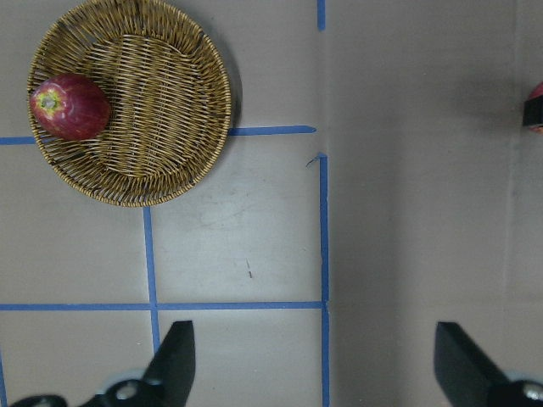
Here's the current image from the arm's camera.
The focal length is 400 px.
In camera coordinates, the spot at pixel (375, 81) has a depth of 19.1 inches.
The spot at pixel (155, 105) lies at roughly 19.4 inches from the camera.
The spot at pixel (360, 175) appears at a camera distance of 19.9 inches.
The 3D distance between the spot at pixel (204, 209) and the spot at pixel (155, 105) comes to 5.7 inches.
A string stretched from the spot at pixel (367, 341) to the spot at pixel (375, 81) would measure 13.3 inches.
